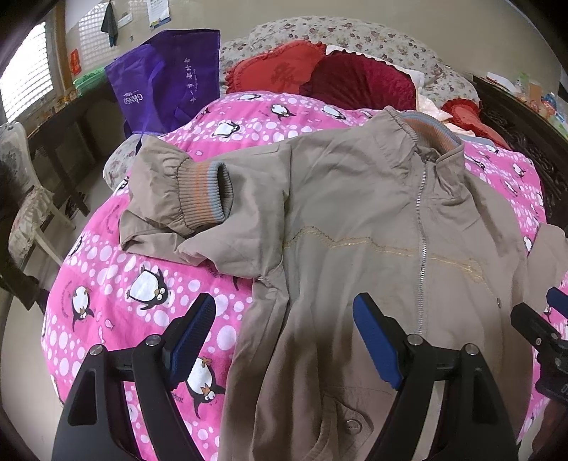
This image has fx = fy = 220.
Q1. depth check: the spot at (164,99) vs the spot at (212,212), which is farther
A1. spot at (164,99)

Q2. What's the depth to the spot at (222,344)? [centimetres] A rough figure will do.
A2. 18

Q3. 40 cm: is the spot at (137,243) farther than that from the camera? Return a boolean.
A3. false

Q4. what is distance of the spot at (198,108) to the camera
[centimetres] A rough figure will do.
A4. 53

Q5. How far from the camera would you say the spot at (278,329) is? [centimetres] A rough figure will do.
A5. 16

